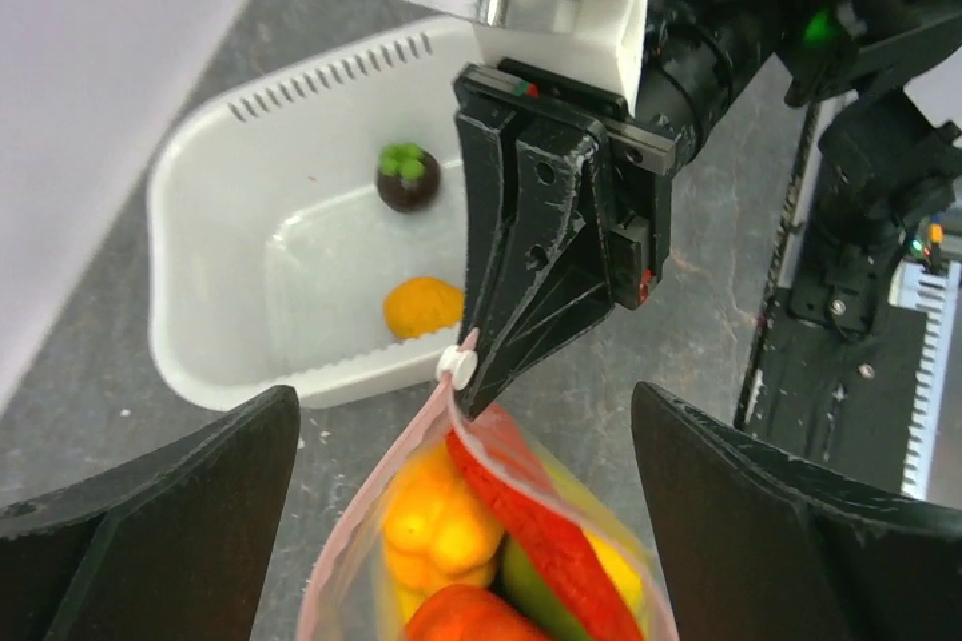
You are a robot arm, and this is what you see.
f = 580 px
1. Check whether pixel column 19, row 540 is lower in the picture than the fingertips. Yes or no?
Yes.
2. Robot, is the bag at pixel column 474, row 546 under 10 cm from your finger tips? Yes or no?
No.
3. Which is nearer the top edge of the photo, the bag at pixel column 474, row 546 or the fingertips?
The fingertips.
